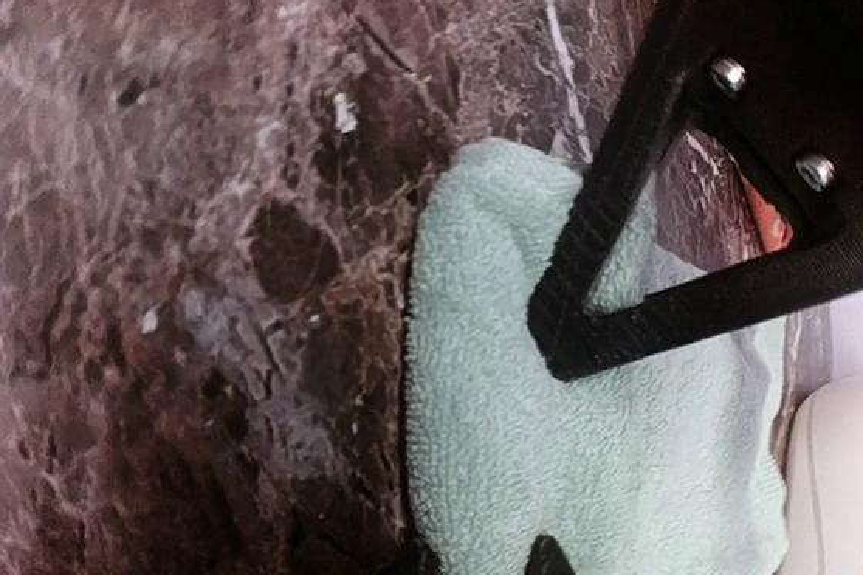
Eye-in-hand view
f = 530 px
Quick one: in the image, is the white basin seen at (846, 437) right of the towel seen at (640, 461) or left of it?
right

to bring the towel seen at (640, 461) to the white basin seen at (846, 437), closer to camera or farther from camera?
farther

